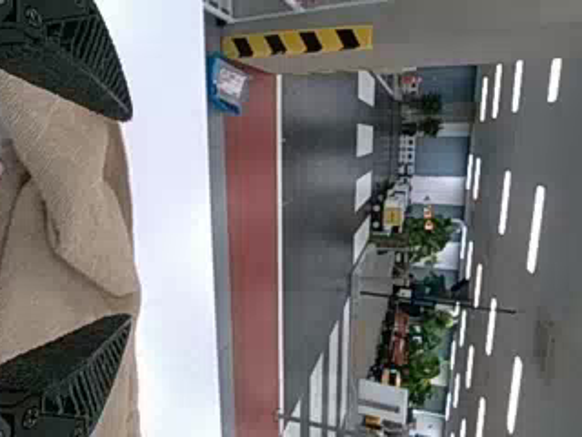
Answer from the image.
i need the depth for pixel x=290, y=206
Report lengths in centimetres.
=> 347.0cm.
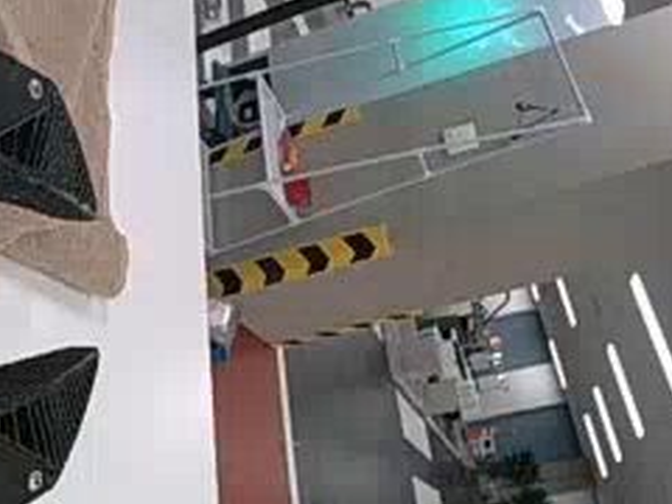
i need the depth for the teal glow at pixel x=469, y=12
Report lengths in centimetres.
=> 272.6cm.
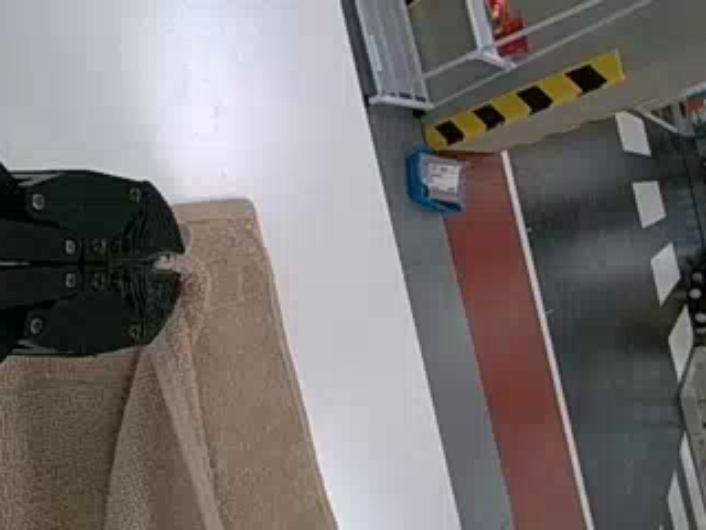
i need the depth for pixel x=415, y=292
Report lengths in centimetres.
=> 189.7cm.
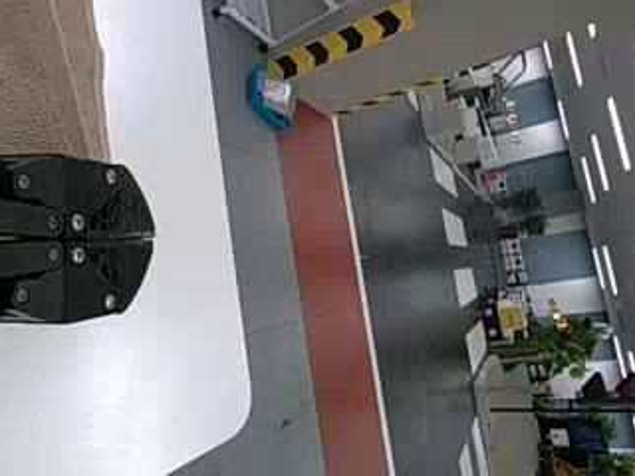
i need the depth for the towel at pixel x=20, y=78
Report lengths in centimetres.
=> 27.2cm.
